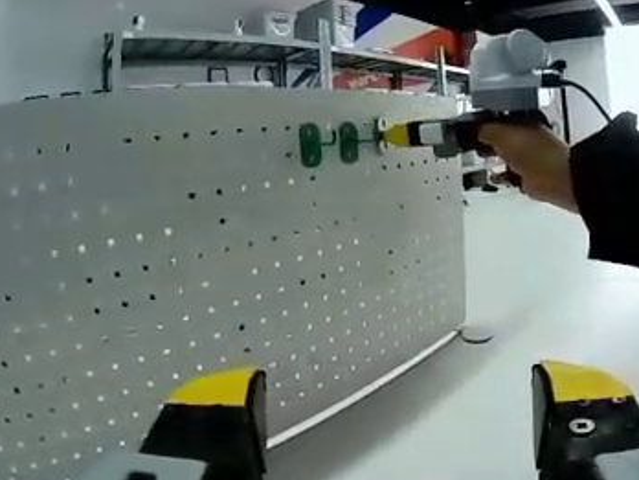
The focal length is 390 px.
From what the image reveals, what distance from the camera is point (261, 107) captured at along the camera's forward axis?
13.61 inches

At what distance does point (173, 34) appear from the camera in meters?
2.029

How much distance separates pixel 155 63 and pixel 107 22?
0.502 meters

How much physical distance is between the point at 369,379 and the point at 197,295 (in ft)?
0.854

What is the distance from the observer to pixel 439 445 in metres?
0.363

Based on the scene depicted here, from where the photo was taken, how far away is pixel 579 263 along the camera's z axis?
2.518 ft

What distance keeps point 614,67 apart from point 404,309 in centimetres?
591.9

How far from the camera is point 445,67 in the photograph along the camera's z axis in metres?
3.615

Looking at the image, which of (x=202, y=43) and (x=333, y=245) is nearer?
(x=333, y=245)

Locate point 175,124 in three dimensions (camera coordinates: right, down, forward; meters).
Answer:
(-0.124, -0.091, 0.302)

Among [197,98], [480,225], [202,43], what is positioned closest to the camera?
[197,98]

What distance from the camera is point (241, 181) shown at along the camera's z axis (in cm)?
34.6

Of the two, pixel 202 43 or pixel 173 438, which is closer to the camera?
pixel 173 438

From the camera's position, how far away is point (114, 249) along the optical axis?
0.287 meters

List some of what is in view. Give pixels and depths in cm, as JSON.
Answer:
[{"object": "white table", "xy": [500, 341], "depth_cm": 54.3}, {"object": "white pegboard", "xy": [173, 263], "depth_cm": 32.1}]

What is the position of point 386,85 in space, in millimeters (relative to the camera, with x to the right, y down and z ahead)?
(701, -1681, 3973)

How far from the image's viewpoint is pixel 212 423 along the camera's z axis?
86 millimetres

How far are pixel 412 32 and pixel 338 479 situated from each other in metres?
4.921
